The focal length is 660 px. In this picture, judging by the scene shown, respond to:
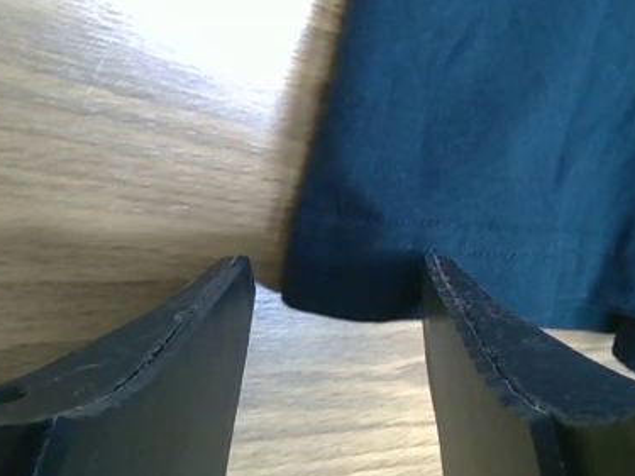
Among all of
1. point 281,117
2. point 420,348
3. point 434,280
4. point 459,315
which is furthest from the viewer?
point 420,348

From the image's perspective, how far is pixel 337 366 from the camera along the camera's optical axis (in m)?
0.180

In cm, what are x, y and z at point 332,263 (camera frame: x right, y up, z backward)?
(0.4, -0.6, -16.1)

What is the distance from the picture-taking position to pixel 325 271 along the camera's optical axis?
16.1 centimetres

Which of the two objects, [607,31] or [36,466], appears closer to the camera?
[36,466]

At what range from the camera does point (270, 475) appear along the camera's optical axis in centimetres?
17.8

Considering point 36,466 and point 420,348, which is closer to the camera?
point 36,466

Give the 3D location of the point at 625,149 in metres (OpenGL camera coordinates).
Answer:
(0.104, 0.030, -0.215)

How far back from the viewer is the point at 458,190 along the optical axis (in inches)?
6.78

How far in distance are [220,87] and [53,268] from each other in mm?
49

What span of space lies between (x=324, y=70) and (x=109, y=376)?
90 mm

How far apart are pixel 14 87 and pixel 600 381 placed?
106 millimetres

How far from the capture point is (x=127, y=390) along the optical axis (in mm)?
80

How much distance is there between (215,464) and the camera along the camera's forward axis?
0.122 metres

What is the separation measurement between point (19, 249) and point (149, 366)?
0.176 feet

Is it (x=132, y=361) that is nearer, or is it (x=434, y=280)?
(x=132, y=361)

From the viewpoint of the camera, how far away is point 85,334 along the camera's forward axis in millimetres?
139

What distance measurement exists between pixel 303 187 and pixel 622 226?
0.131 m

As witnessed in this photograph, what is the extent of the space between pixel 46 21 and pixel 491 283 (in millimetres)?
130

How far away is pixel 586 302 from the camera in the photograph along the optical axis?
228 millimetres

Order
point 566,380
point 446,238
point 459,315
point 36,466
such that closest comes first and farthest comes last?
point 36,466, point 566,380, point 459,315, point 446,238

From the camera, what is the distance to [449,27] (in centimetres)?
16.0

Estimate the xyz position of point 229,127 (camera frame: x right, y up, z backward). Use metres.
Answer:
(-0.019, 0.024, -0.142)
